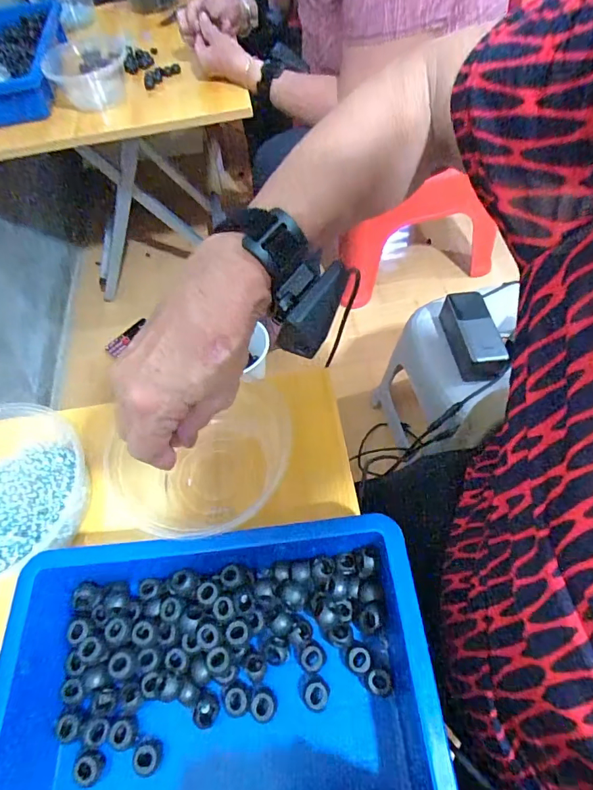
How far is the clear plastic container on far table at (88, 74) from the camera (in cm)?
76.8
